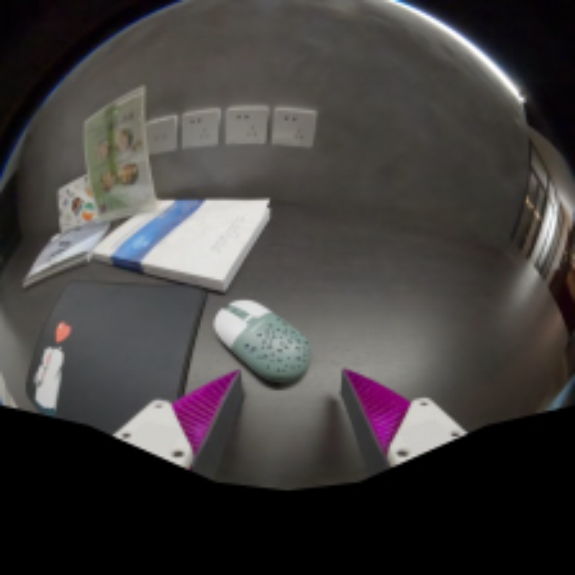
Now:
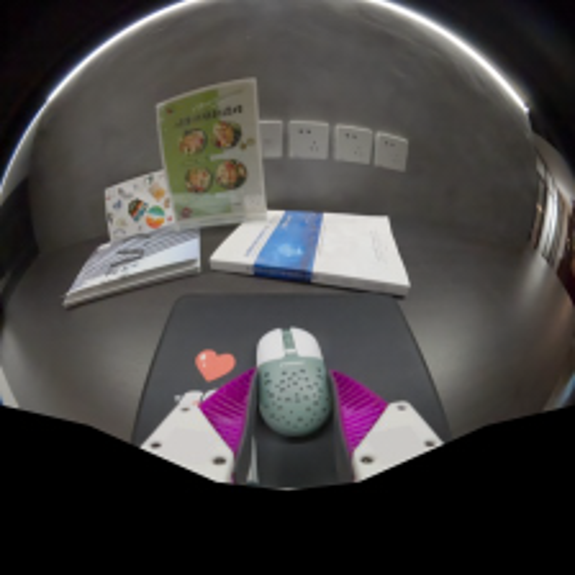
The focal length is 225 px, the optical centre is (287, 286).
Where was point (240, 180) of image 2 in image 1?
[134, 178]
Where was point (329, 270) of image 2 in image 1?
[155, 262]
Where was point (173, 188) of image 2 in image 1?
[94, 188]
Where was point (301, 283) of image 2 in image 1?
[138, 273]
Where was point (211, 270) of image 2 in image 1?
[94, 261]
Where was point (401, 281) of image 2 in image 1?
[217, 275]
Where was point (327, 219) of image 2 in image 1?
[204, 206]
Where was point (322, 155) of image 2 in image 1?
[212, 141]
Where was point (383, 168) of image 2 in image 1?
[283, 146]
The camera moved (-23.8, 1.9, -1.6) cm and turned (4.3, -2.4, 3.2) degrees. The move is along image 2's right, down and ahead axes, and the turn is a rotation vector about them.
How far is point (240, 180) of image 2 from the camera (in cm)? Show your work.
Same point in image 1: (134, 178)
Lens distortion: too large to triangulate
Depth by eye ≈ 40.3 cm
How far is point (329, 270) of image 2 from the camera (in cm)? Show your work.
Same point in image 1: (155, 262)
Lens distortion: too large to triangulate
Depth by eye ≈ 30.6 cm
